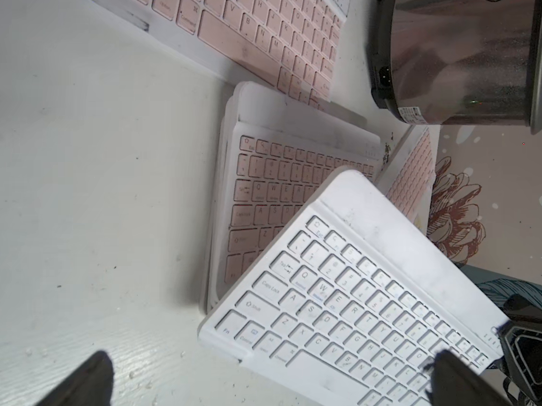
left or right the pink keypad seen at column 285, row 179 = right
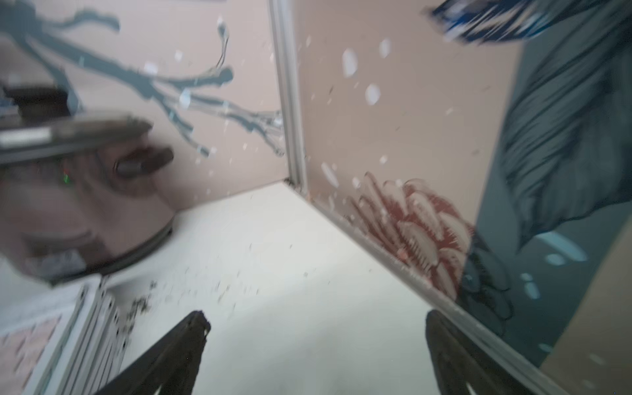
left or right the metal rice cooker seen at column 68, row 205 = left
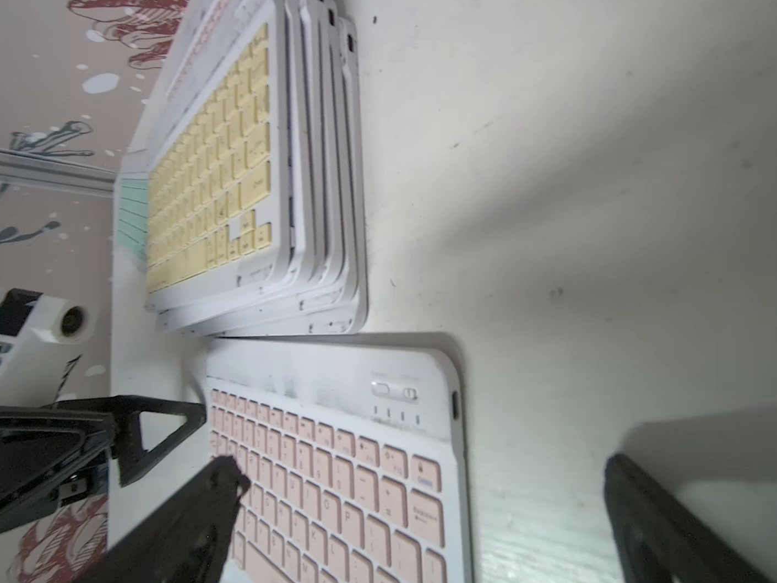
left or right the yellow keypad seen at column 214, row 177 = left
